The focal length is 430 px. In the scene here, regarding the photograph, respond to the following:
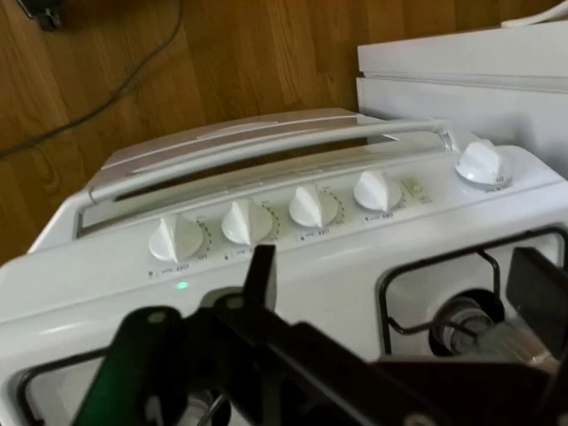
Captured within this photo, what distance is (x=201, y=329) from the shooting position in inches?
4.46

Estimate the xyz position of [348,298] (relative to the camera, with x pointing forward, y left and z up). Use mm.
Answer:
(423, -64, -84)

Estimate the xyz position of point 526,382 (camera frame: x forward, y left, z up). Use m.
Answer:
(0.086, -0.050, -0.035)

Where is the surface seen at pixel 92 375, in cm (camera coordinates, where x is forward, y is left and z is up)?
(40.0, 17.1, -14.6)

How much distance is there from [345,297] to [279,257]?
0.076 metres

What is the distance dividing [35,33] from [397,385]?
126.0cm

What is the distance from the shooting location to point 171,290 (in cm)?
39.7

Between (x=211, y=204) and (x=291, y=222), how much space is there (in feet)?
0.296

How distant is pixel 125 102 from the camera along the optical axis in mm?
1162

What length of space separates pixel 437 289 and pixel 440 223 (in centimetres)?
8.0

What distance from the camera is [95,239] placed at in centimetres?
44.7

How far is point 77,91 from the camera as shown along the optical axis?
3.714 ft

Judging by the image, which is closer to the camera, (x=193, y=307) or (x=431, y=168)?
(x=193, y=307)

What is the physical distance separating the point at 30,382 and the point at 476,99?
2.374 feet

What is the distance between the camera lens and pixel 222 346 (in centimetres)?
11.4

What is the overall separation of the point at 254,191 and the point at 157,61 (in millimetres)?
814

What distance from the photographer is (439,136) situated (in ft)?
1.871

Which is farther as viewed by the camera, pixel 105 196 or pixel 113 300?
pixel 105 196

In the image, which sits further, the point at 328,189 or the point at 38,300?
the point at 328,189

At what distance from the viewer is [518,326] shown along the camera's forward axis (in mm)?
391

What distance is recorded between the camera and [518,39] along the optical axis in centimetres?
60.0

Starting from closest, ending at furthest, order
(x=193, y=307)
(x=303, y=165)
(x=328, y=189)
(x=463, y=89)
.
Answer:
(x=193, y=307)
(x=328, y=189)
(x=303, y=165)
(x=463, y=89)

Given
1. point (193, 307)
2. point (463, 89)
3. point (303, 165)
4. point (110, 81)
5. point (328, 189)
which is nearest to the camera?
point (193, 307)
